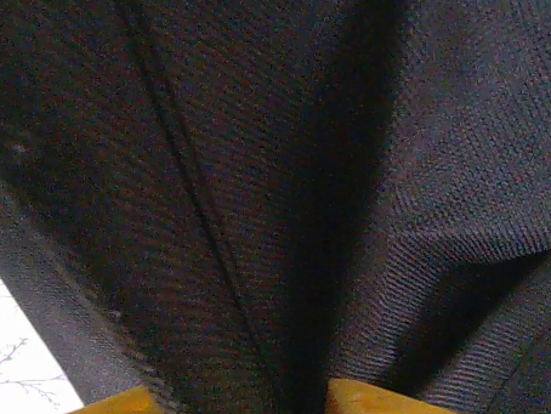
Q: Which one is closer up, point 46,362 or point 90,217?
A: Point 90,217
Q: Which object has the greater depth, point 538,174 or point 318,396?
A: Point 538,174
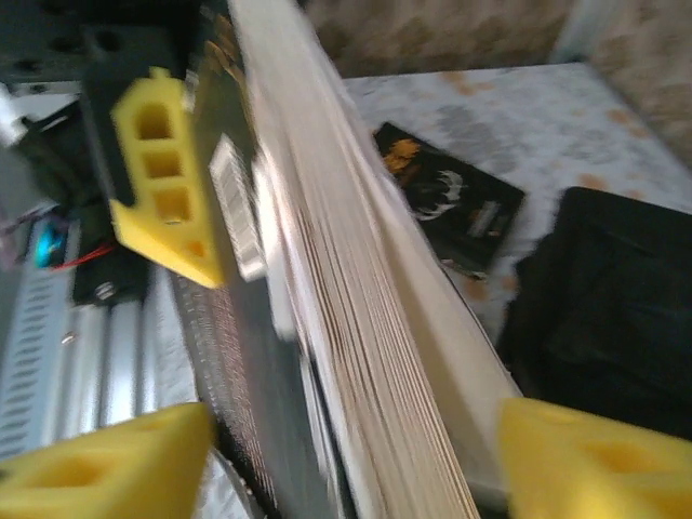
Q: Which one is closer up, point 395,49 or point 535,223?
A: Point 535,223
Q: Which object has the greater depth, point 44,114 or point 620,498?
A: Point 44,114
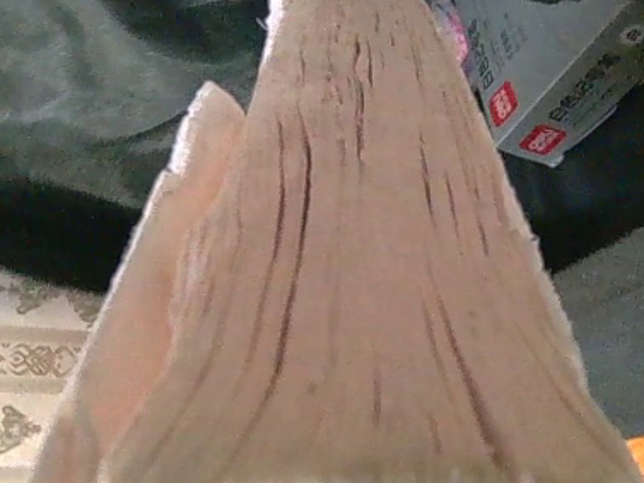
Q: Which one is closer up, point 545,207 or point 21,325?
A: Point 545,207
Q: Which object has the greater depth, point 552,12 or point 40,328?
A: Point 40,328
